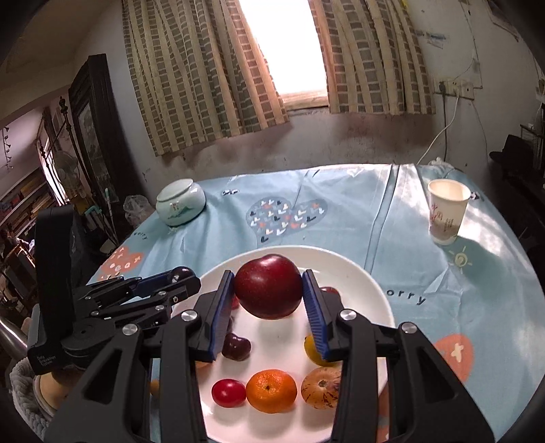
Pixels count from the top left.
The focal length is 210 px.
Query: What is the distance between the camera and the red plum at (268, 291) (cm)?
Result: 11
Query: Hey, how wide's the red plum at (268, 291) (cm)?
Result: 4
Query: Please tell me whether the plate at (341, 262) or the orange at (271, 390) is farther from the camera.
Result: plate
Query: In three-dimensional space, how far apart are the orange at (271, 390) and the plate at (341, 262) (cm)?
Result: 17
